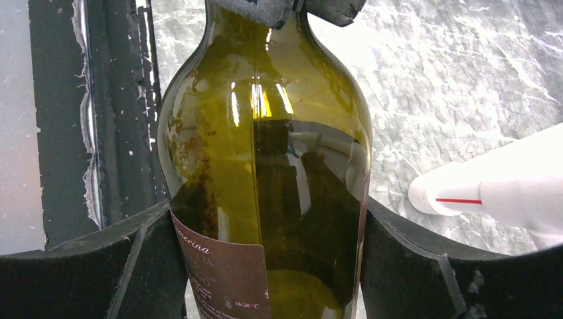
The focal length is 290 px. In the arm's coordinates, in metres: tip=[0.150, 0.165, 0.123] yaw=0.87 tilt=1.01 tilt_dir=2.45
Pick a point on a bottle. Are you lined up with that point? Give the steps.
Bottle: at (264, 133)
Where the gripper would land if it went straight down: (275, 194)
Gap right in the picture ~ 0.002 m
Gap up in the picture ~ 0.015 m
Picture right, in the arm's axes = (cos(yaw), sin(yaw)) = (cos(0.87), sin(0.87)) = (0.645, 0.764)
Picture up, in the arm's axes = (-sin(yaw), cos(yaw)) = (-0.764, 0.645)
Move = gap right * picture right + gap up * picture up = 0.002 * (0.645, 0.764) + 0.015 * (-0.764, 0.645) = (-0.010, 0.011) m
New position = tip + move = (0.150, 0.165) + (-0.010, 0.011) = (0.140, 0.176) m
Distance to move = sqrt((-0.010)**2 + 0.011**2) = 0.015 m
Lined up (within 0.02 m)? 0.015 < 0.02, so yes
